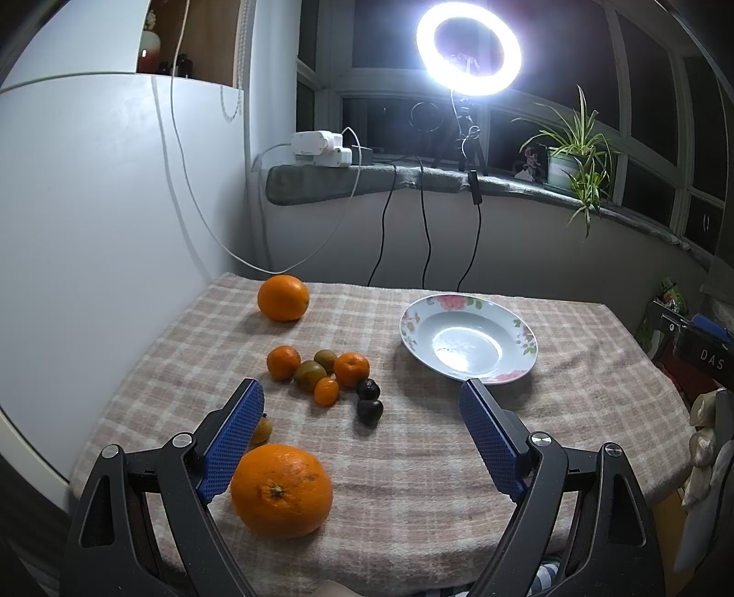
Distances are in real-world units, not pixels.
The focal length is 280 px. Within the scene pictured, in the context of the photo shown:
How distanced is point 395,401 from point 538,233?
0.508 metres

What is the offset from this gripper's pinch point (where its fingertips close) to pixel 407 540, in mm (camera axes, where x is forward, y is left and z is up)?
(20, -33, -136)

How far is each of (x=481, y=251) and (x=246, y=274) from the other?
0.538 metres

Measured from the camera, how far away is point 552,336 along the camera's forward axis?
0.367m

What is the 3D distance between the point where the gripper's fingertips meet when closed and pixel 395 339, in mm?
242

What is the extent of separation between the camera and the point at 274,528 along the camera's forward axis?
0.127 meters

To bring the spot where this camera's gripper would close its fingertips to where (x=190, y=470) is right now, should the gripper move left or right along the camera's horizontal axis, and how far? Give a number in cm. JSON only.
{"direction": "left", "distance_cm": 4.8}

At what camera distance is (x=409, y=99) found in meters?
1.059

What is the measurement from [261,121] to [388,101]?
32.70 inches

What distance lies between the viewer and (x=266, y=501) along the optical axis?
0.432ft

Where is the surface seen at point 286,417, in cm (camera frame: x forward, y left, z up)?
(25.3, 7.4, -10.9)

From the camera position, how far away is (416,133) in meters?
1.160

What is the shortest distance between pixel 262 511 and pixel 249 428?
87 mm

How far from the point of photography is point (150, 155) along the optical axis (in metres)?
0.273

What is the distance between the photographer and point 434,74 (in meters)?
0.475

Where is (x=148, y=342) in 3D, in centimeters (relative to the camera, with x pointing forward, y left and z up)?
(32.6, 31.3, -5.4)

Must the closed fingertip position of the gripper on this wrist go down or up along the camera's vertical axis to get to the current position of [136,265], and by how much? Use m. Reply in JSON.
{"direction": "up", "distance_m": 0.089}

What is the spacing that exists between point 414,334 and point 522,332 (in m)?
0.150

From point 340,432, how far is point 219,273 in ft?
1.390

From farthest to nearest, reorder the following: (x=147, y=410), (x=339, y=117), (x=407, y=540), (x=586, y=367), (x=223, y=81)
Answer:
1. (x=339, y=117)
2. (x=223, y=81)
3. (x=586, y=367)
4. (x=147, y=410)
5. (x=407, y=540)

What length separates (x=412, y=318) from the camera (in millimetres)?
360

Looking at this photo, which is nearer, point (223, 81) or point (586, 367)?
point (586, 367)

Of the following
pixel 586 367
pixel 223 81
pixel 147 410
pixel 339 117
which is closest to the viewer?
pixel 147 410

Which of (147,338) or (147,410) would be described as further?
(147,338)

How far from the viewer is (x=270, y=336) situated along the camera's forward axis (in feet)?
1.194

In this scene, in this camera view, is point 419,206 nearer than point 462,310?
No

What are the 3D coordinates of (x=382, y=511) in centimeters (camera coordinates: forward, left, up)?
(17.4, -1.6, -15.8)
